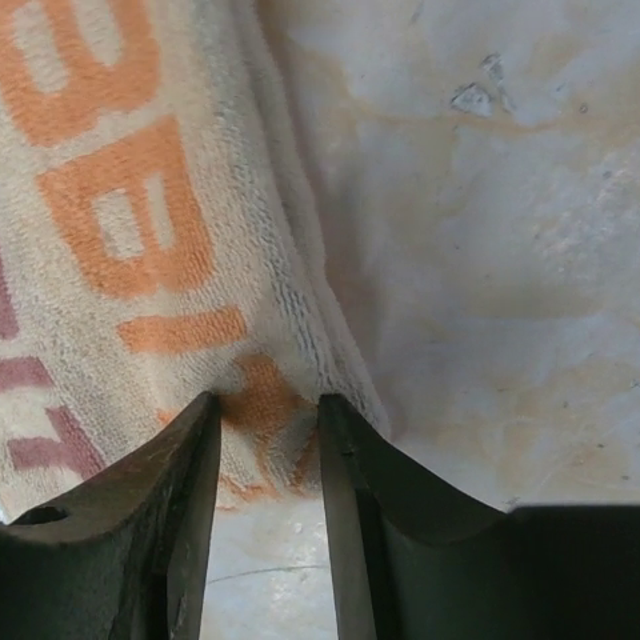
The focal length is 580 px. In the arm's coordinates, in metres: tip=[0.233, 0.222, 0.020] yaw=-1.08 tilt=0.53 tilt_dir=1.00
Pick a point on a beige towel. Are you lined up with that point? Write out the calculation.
Beige towel: at (40, 143)
Where the gripper would land: (271, 403)
Error right in the image ~ -0.051 m
Error up in the image ~ 0.064 m
Image right, in the arm's axes = (cos(yaw), sin(yaw)) = (cos(-1.08), sin(-1.08)) = (0.471, -0.882)
Image up, in the arm's axes = (-sin(yaw), cos(yaw)) = (0.882, 0.471)
Move = error right * image right + error up * image up = -0.051 * (0.471, -0.882) + 0.064 * (0.882, 0.471) = (0.032, 0.075) m
Target = tip + move = (0.233, 0.222) + (0.032, 0.075) = (0.265, 0.297) m
Distance to move = sqrt(0.032**2 + 0.075**2) = 0.082 m
Lined up (within 0.02 m)? 0.082 >= 0.02, so no
